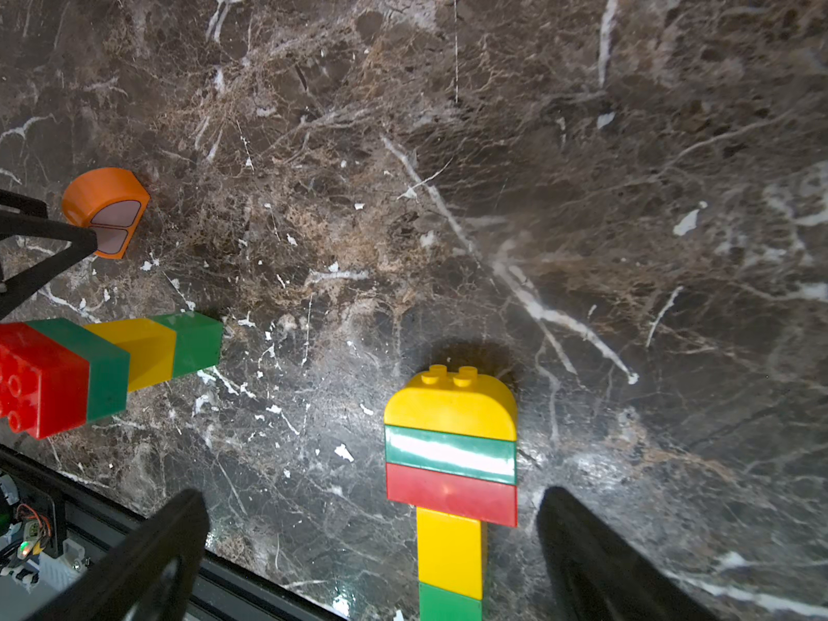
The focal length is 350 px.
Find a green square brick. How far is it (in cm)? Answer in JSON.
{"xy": [106, 358], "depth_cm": 17.8}
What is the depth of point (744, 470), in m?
0.149
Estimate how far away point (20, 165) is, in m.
0.353
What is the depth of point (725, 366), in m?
0.148
